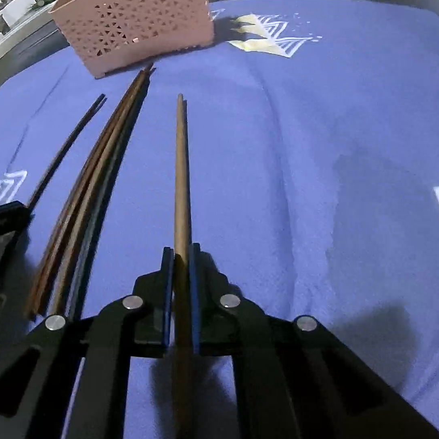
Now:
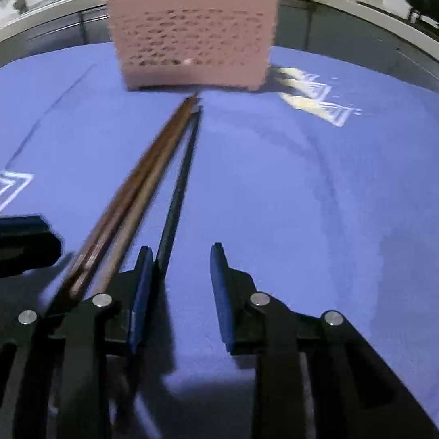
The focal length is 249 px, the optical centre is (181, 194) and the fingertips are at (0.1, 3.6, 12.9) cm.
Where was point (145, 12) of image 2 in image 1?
[86, 10]
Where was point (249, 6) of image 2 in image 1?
out of view
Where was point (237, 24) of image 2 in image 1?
out of view
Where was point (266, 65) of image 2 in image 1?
[209, 20]
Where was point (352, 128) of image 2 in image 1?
[306, 56]
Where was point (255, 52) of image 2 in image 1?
[192, 12]
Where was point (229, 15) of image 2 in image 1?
out of view
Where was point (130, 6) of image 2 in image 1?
[72, 10]
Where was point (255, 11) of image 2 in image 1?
out of view
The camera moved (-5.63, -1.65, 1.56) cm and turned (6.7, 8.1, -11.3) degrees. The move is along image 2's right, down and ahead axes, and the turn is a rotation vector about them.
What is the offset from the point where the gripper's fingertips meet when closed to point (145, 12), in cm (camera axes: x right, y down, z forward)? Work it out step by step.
Match in image 1: (86, 10)
Lens distortion: too large to triangulate
Estimated depth ≈ 18.0 cm
Right of the camera ≈ -3.2 cm
Down from the camera ≈ -16.5 cm
From the fingertips = (right, down, depth) - fingertips = (-3.2, -16.5, 18.0) - (0.1, 3.6, 12.9) = (-3.3, -20.1, 5.1) cm
Between the fingers? no
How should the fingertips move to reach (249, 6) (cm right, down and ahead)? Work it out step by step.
Match in image 1: out of view, so can't triangulate
Estimated depth ≈ 16.7 cm
Right of the camera ≈ 6.0 cm
Down from the camera ≈ -16.5 cm
From the fingertips = (right, down, depth) - fingertips = (6.0, -16.5, 16.7) - (0.1, 3.6, 12.9) = (5.9, -20.1, 3.8) cm
Between the fingers? no
